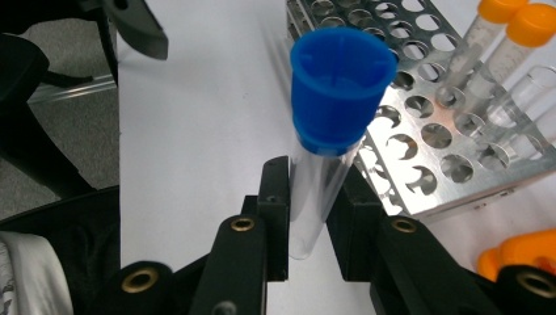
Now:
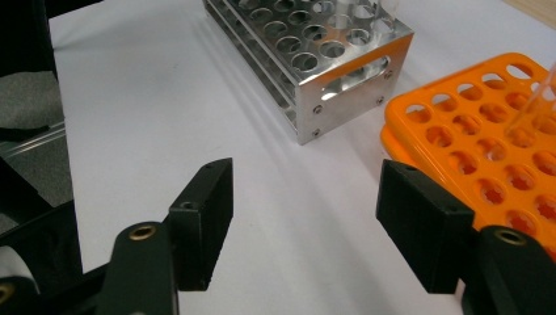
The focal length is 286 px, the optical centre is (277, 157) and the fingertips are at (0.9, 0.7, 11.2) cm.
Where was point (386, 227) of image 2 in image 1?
out of view
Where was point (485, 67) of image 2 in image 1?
out of view
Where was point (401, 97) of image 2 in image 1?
[529, 239]
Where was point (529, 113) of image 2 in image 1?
out of view
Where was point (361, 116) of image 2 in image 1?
[452, 217]
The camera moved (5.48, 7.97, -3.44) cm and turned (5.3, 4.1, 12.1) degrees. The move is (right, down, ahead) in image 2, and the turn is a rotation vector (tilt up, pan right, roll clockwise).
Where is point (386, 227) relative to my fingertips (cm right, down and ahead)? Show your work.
Same point in image 1: out of view, so can't triangulate
Estimated depth ≈ 10.0 cm
Right of the camera = (x - centre x) * depth / focal length = (386 - 277) * 10.0 / 286 = 3.8 cm
Down from the camera = (y - centre y) * depth / focal length = (227 - 157) * 10.0 / 286 = 2.4 cm
From the fingertips = (right, down, depth) - fingertips = (3.8, 2.4, 10.0) - (0.9, 0.7, 11.2) = (2.9, 1.7, -1.2) cm
Would the fingertips close on that exact spot? maybe
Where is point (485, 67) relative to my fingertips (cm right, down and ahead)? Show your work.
Same point in image 1: out of view, so can't triangulate
Estimated depth ≈ 21.8 cm
Right of the camera ≈ 16.0 cm
Down from the camera ≈ -6.9 cm
From the fingertips = (right, down, depth) - fingertips = (16.0, -6.9, 21.8) - (0.9, 0.7, 11.2) = (15.1, -7.6, 10.6) cm
Would the fingertips close on that exact spot? no
